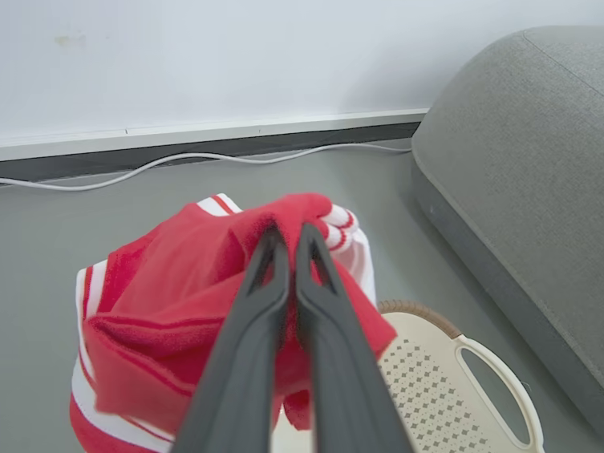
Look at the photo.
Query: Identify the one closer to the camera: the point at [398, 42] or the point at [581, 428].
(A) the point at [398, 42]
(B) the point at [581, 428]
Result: B
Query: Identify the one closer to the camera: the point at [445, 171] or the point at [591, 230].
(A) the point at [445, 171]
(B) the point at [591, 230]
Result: B
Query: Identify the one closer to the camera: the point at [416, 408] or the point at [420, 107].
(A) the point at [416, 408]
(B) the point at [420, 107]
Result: A
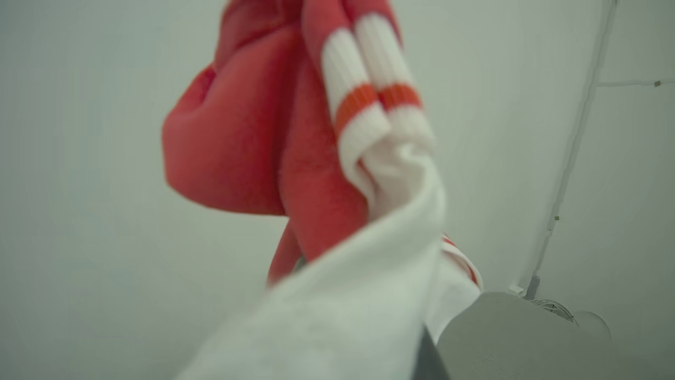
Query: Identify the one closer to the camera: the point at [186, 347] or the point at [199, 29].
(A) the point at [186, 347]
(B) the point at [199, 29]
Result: B
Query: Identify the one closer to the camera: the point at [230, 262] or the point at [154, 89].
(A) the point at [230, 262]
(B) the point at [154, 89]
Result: B
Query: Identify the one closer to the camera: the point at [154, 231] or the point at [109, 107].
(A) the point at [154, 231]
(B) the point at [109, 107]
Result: B
